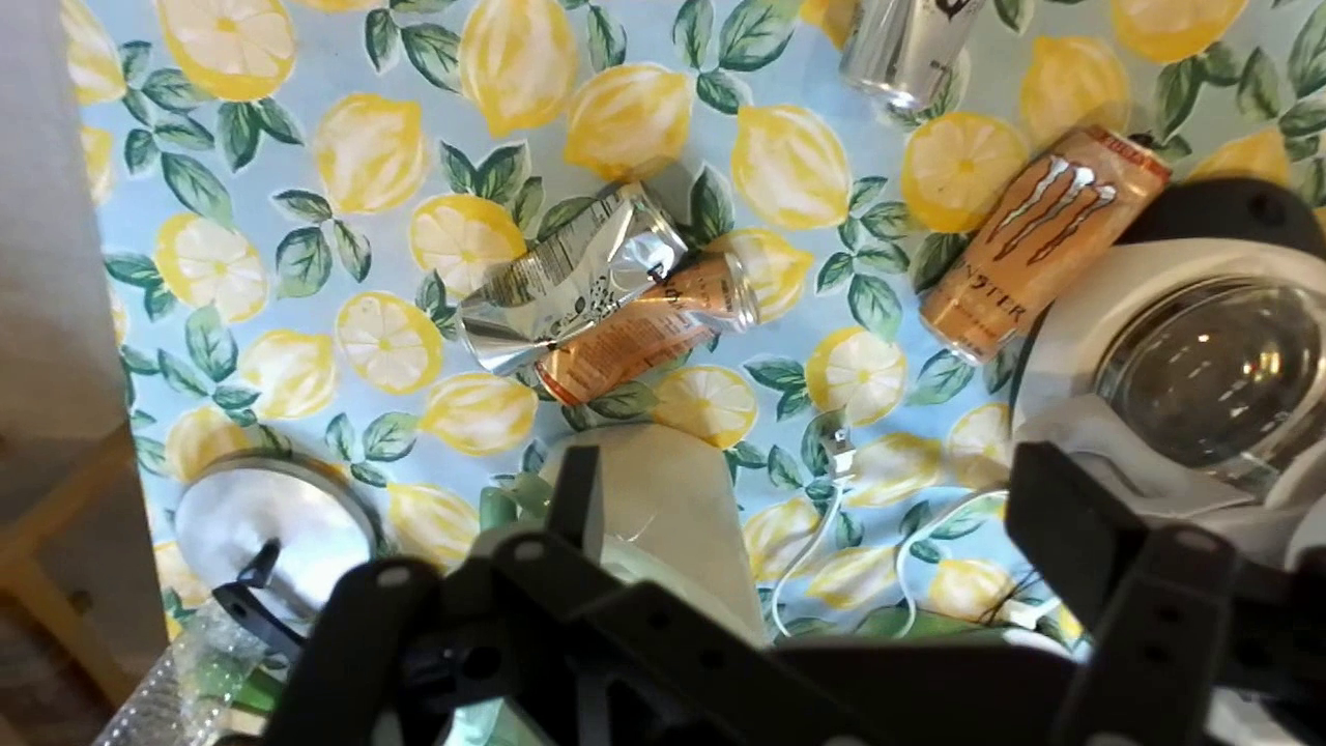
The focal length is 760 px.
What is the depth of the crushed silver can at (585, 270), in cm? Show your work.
True size ≈ 14.6 cm
Edges: (473, 354), (666, 211)
Apparent size = √((666 − 473)² + (354 − 211)²) = 240 px
Distance from the camera = focal length × true size / apparent size = 760 × 14.6 / 240 = 46.2 cm
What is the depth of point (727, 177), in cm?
48.6
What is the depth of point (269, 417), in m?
0.58
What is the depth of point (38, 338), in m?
1.42
